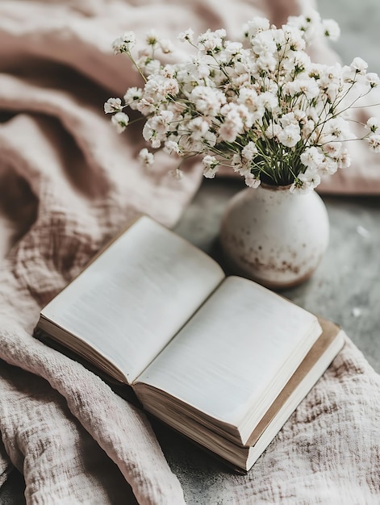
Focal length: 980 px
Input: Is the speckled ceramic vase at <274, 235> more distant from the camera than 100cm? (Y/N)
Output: N
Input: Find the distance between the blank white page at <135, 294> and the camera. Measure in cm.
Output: Measured from the camera, the blank white page at <135, 294> is 84.3cm away.
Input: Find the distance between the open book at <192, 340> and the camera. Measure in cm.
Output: From the lens, the open book at <192, 340> is about 81.8cm away.
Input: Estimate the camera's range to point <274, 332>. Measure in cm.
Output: Along the camera's viewing axis, point <274, 332> is 81.7cm out.
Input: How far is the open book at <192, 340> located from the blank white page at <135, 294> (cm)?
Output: Straight-line distance, the open book at <192, 340> to the blank white page at <135, 294>: 6.6cm.
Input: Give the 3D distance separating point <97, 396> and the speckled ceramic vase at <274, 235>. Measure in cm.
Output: distance from point <97, 396> to the speckled ceramic vase at <274, 235> is roughly 20.9cm
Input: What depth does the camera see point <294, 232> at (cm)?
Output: Point <294, 232> lies at roughly 86.2cm from the camera.
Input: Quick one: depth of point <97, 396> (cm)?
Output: In this image, the depth of point <97, 396> is roughly 79.8cm.
